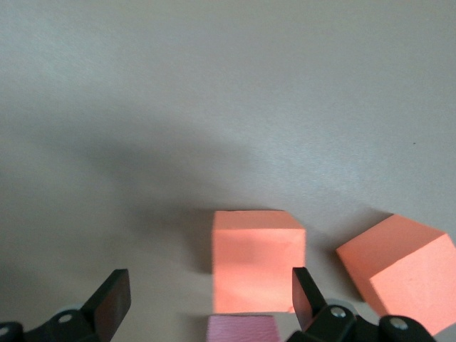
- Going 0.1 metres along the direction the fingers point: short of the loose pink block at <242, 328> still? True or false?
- false
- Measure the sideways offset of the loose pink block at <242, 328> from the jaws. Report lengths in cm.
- Looks like 2.2 centimetres to the right.
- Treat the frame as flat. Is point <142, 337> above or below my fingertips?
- In the frame, point <142, 337> is below the fingertips.
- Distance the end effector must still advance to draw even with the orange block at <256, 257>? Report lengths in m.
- Approximately 0.021 metres.
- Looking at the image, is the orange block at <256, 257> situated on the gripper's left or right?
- Should be right.
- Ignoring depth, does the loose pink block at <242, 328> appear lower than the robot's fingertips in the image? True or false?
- True.
